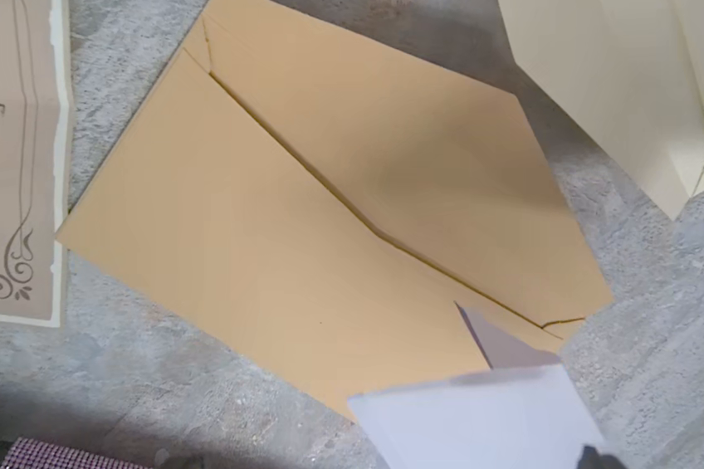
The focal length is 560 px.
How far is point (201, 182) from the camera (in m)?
0.23
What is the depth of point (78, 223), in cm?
22.8
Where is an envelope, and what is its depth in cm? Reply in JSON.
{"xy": [320, 198], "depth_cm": 23.9}
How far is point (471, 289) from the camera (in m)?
0.26
